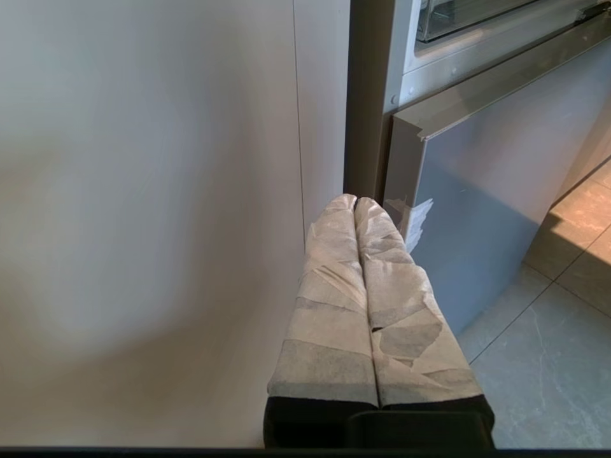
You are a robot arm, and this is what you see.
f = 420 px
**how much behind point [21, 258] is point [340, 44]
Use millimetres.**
96

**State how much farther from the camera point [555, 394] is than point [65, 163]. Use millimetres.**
743

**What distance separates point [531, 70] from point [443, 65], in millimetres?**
149

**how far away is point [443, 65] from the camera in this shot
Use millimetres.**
492

